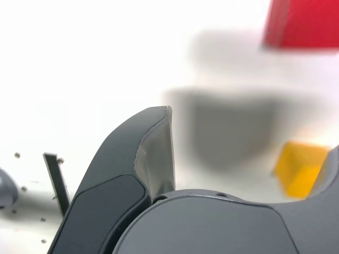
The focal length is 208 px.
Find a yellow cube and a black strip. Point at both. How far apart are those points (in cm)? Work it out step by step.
Yellow cube: pixel (299, 166), depth ≈ 18.8 cm
Black strip: pixel (57, 180), depth ≈ 29.5 cm
Offset across the image ≈ 28.2 cm
Depth offset = 29.5 − 18.8 = 10.7 cm
Straight-line distance = √(offset across the image² + depth offset²) = √(28.2² + 10.7²) = 30.2 cm
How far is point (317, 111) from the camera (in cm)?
19.5
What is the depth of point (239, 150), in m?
0.229
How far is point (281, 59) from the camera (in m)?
0.179
